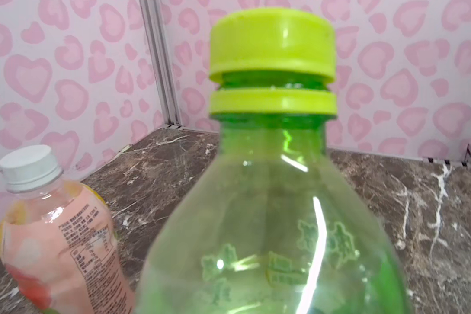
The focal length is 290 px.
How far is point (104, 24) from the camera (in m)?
0.614
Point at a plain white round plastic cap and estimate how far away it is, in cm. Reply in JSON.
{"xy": [29, 167], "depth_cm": 19.1}
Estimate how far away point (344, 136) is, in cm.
69.4
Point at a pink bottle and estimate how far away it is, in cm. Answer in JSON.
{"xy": [58, 241], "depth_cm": 19.9}
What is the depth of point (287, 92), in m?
0.059
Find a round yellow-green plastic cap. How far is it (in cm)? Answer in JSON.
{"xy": [277, 40], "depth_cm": 5.7}
